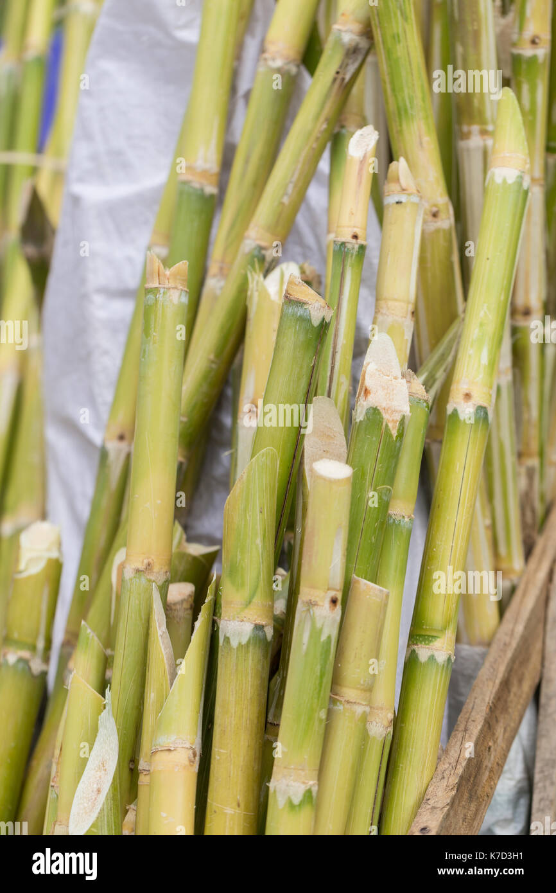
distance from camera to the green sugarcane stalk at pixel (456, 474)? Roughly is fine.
Estimated at 84 cm.

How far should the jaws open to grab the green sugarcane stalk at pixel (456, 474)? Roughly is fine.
3 cm, roughly.

